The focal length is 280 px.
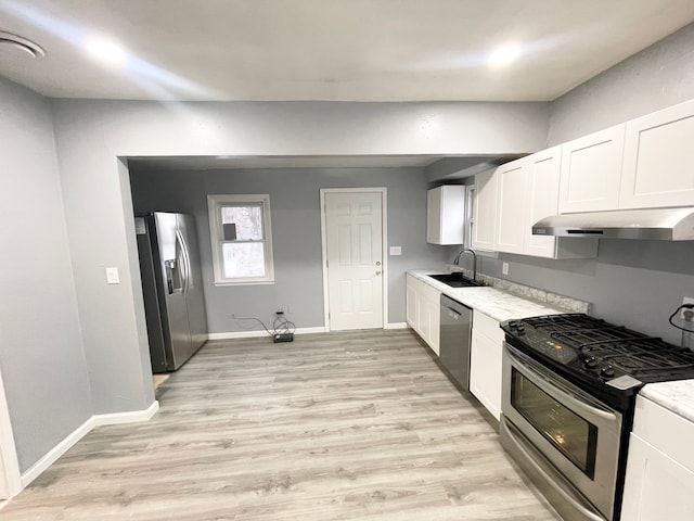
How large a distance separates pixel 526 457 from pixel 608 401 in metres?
0.78

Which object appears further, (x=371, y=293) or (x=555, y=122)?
(x=371, y=293)

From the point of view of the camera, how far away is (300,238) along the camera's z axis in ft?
13.6

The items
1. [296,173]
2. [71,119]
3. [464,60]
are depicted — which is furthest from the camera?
[296,173]

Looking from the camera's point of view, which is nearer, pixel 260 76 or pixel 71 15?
pixel 71 15

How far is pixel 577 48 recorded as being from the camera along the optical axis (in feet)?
5.34

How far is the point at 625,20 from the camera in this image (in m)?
1.40

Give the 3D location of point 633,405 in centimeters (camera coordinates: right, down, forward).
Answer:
(124, 63, 122)

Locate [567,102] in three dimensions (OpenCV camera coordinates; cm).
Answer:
(173, -124, 221)

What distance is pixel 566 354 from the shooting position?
4.96 feet

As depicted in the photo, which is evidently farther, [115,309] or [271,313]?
[271,313]

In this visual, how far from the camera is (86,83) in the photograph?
1.87m

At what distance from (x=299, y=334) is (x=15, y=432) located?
2853 mm

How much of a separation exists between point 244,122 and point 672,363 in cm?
298

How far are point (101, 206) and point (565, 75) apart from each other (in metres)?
3.53

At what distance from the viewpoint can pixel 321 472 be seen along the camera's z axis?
6.23 ft

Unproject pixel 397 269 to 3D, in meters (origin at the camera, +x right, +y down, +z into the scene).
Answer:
(0.78, 0.14, 4.36)

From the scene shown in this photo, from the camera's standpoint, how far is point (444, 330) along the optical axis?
117 inches

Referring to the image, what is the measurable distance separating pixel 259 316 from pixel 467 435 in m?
3.07

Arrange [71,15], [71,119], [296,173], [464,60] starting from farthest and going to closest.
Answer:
[296,173] → [71,119] → [464,60] → [71,15]

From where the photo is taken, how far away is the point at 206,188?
3.93 metres

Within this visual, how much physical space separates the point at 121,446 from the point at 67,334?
95cm

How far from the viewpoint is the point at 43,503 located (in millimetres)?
1726
